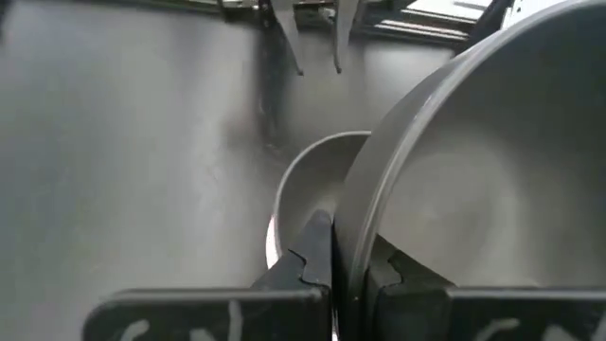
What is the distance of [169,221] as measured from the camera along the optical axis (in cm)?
29.9

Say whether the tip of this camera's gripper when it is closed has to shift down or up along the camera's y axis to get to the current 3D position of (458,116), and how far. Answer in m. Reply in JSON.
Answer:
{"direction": "up", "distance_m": 0.043}

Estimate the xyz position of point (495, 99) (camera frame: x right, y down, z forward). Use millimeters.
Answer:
(77, -30, 123)

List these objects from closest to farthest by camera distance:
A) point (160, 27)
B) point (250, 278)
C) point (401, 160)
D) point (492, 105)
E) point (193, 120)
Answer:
point (401, 160), point (492, 105), point (250, 278), point (193, 120), point (160, 27)

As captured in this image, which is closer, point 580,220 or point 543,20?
point 543,20

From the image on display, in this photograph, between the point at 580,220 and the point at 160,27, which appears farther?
the point at 160,27

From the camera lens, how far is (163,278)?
0.275 metres

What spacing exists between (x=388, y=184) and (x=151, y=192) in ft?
0.970

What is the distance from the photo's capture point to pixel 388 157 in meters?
0.073

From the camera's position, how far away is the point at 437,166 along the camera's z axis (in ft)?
0.437

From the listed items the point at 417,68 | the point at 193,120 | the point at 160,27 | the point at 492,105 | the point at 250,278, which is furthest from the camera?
the point at 417,68

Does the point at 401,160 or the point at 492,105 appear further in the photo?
the point at 492,105

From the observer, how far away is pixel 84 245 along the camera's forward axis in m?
0.273

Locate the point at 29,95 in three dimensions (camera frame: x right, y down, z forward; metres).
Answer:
(-0.299, -0.085, 0.329)

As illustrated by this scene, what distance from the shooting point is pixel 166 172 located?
321 mm

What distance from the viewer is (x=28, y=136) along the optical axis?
30.7 centimetres

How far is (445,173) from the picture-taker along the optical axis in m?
0.135

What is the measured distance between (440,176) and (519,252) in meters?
0.058

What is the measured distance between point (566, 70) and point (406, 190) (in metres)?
0.075

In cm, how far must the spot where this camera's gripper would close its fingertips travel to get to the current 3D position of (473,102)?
7.5

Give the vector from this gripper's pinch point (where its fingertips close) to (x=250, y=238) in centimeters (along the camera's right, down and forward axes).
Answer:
(-6.6, 4.6, 19.9)

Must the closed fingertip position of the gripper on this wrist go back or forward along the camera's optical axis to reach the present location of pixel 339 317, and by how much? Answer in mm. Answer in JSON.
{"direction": "back", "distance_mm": 36}

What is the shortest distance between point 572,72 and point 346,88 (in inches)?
13.09

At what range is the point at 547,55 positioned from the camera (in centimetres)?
11.0

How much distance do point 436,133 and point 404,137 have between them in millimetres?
63

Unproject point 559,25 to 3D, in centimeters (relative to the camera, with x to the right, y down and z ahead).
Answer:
(8.2, -4.8, 9.8)

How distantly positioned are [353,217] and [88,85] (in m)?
0.393
